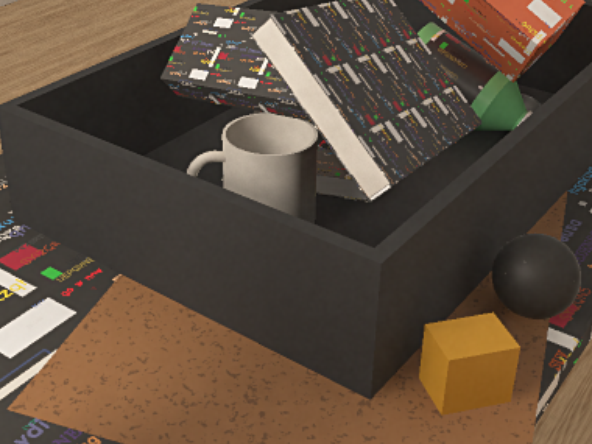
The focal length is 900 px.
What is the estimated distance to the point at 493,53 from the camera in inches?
36.87

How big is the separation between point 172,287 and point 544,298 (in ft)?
0.972

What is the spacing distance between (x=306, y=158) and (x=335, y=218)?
94mm

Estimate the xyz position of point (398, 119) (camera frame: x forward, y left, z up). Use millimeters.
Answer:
(703, -79, 80)

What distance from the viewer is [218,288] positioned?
2.339 ft

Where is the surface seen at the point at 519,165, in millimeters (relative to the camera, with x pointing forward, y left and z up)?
(772, -189, 48)

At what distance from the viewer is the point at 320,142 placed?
93.4 cm

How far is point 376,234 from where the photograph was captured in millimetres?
843

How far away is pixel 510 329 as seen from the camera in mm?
735

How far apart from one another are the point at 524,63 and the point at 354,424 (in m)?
0.439

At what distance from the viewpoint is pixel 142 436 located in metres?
0.627

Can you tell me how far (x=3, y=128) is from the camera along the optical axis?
799 millimetres

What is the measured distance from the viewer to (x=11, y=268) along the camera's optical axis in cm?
78.9
